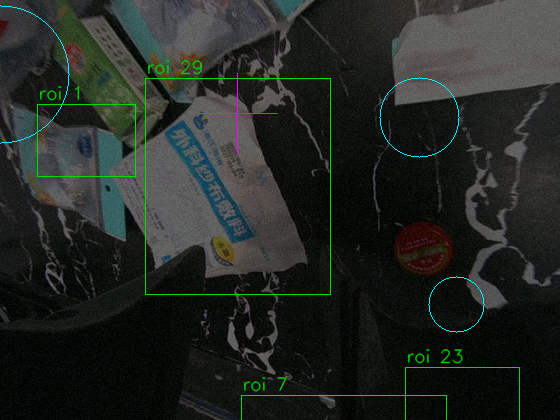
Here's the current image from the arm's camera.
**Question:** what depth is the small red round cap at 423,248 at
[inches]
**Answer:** 6.3 inches

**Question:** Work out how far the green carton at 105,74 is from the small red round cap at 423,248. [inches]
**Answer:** 7.2 inches

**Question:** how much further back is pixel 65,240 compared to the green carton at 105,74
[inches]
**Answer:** 4.4 inches

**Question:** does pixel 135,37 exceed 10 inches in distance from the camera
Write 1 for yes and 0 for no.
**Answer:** 0

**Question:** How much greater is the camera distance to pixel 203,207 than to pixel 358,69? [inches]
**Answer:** 1.6 inches

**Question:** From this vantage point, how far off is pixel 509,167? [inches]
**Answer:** 5.5 inches

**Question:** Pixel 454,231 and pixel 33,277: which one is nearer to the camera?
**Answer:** pixel 454,231

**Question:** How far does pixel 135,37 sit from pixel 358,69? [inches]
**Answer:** 4.4 inches

